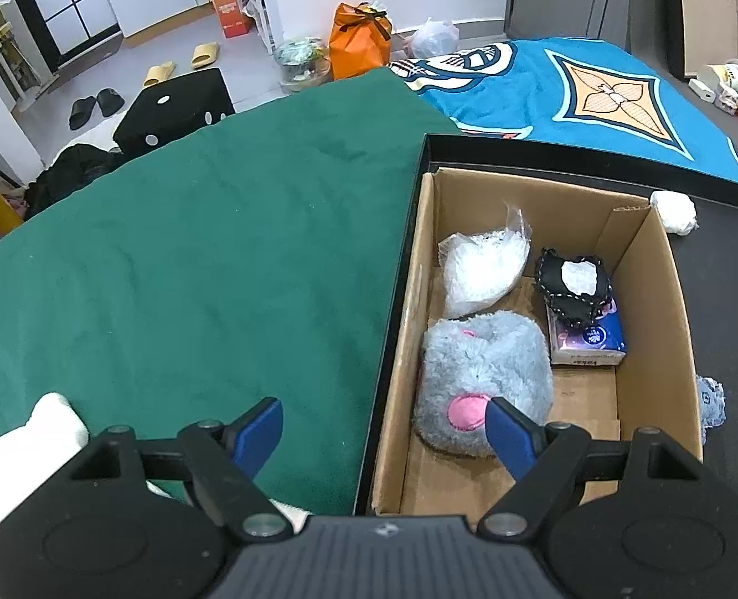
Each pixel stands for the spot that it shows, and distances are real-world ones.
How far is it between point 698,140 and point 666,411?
413mm

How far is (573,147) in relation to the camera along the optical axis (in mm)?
327

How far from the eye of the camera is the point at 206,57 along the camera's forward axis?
139.6 cm

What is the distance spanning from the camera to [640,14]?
1.511 ft

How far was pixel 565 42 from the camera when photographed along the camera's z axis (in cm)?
48.5

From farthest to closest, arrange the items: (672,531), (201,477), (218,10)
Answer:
(218,10)
(201,477)
(672,531)

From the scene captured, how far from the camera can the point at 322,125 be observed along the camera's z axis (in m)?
0.422

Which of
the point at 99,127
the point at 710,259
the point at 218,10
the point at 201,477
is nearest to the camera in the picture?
the point at 201,477

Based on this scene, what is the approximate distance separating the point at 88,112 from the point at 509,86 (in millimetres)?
1796

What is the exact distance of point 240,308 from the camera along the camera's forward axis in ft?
1.044

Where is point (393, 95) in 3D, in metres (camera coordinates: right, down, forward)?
(0.027, -0.237, 0.437)

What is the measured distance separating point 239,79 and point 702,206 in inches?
58.05

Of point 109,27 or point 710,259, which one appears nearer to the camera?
point 710,259

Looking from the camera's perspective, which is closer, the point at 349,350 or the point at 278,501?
the point at 278,501

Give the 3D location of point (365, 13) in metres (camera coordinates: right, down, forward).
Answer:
(-0.018, -0.862, 1.026)

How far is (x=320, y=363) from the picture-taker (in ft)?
0.940

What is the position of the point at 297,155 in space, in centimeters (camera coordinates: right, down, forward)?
(-7.5, -14.8, 40.2)

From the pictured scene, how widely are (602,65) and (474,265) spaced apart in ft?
1.518

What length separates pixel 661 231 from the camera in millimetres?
194

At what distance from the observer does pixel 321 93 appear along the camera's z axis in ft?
1.496

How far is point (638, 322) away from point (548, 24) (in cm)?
142.1

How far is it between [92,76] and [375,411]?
2533 mm

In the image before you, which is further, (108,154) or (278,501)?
(108,154)
